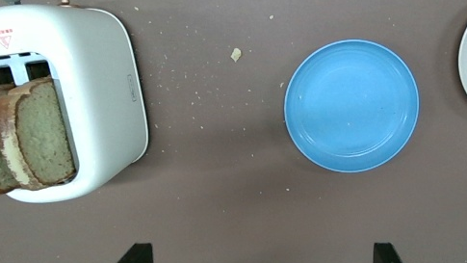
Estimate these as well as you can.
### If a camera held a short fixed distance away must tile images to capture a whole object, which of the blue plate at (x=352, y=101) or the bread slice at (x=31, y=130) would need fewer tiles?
the bread slice

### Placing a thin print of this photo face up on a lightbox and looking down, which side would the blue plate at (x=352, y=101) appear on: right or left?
right

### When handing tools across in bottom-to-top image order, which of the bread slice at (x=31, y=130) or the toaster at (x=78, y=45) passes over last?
the toaster

